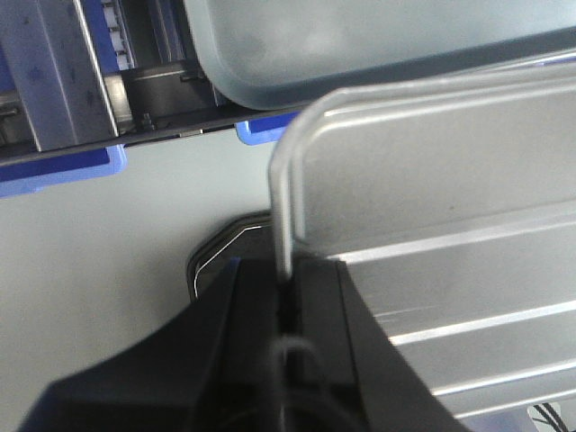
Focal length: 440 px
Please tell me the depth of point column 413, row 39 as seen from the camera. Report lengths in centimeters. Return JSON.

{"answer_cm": 25.4}

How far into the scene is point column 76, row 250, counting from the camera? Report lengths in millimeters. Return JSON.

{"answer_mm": 973}

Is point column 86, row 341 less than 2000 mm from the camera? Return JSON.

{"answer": true}

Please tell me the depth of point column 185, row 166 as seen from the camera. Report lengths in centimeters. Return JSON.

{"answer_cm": 95.5}

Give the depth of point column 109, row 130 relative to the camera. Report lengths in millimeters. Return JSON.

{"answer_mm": 249}

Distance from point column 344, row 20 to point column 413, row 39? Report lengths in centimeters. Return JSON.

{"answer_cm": 4.2}

